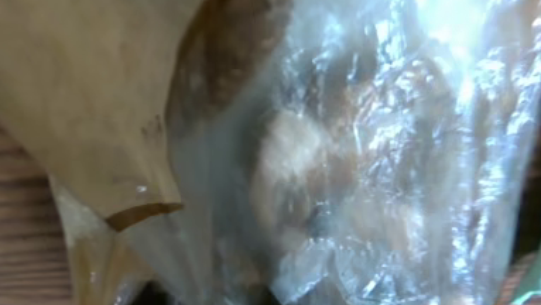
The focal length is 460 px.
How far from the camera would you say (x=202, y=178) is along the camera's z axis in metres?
0.092

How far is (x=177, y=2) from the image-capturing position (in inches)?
3.30

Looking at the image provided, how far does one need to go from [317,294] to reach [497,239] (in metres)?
0.042

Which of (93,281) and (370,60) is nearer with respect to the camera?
(370,60)

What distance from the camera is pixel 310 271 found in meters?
0.097

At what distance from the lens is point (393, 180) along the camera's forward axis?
96 millimetres

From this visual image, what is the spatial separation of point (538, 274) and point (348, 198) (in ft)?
0.182

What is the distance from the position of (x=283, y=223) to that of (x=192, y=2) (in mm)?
47

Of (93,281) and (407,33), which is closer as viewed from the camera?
(407,33)

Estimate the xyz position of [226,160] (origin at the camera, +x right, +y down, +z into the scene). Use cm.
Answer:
(-0.9, 0.2, 9.2)

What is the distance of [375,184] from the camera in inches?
3.76

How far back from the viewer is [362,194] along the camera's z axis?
0.313 feet

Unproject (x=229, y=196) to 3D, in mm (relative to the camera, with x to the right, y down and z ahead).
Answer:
(-9, 9, 93)

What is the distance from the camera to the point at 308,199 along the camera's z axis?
94 mm

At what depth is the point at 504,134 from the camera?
3.88 inches

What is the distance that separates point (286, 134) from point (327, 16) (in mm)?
23

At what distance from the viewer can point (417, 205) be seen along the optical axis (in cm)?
9.9

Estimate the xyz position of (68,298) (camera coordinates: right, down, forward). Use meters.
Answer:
(-0.062, 0.045, 0.135)

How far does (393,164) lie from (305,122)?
0.020 meters

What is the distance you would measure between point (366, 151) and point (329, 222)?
1.6cm
